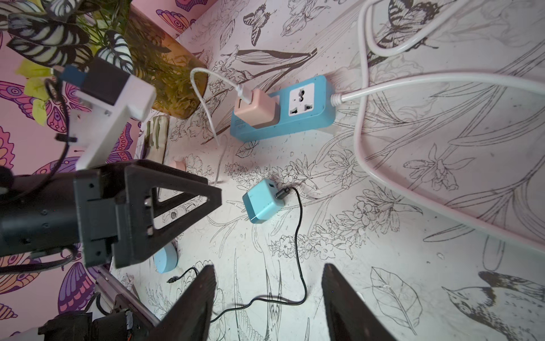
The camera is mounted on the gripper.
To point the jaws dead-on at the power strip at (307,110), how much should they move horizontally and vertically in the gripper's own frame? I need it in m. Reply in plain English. You point straight at the power strip at (307,110) after moving 0.045 m right and 0.042 m up.
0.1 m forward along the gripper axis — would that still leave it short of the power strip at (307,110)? Yes
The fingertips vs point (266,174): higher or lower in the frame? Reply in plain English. In the frame, the fingertips appear lower than point (266,174).
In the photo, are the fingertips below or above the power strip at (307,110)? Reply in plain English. The fingertips appear below the power strip at (307,110) in the photo.
